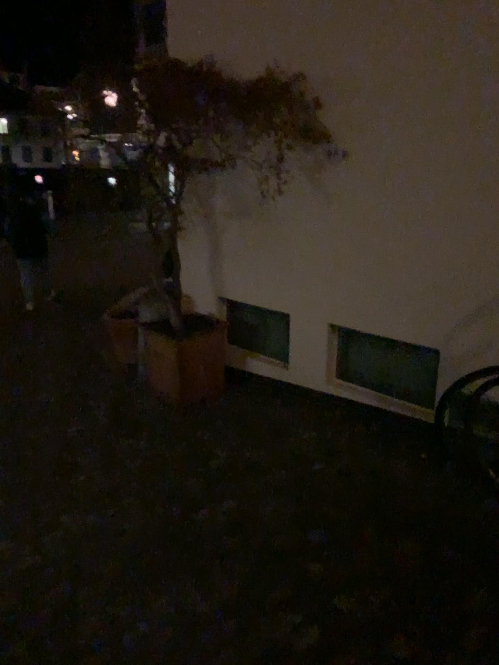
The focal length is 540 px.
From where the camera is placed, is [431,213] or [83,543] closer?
[83,543]

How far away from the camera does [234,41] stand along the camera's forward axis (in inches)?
145

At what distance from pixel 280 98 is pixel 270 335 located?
1.66 m

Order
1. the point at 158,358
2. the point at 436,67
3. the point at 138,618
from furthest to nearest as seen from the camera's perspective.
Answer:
the point at 158,358 → the point at 436,67 → the point at 138,618

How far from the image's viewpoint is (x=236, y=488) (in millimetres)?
2807

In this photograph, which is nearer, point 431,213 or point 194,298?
point 431,213

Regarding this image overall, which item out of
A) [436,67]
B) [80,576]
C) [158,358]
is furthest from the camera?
[158,358]

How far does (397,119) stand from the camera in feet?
9.63

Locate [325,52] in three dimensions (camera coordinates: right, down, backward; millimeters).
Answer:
(448, -1601, -3174)

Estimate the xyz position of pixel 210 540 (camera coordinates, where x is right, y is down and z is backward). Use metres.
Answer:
(-0.16, 0.93, -2.35)

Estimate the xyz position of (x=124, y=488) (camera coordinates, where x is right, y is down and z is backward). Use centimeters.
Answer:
(-65, 85, -284)

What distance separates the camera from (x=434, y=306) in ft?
9.85

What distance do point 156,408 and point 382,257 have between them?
77.5 inches

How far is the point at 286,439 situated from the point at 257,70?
240cm

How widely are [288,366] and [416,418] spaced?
100cm

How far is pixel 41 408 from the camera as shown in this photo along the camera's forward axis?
13.5ft

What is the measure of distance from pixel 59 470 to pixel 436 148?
271cm

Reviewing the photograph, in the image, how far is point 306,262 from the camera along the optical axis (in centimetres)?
361

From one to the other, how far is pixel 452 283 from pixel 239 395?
6.08 ft

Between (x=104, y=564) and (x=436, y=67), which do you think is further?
(x=436, y=67)

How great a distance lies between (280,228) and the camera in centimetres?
373

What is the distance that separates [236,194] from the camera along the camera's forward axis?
13.2ft

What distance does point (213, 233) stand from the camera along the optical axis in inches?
167
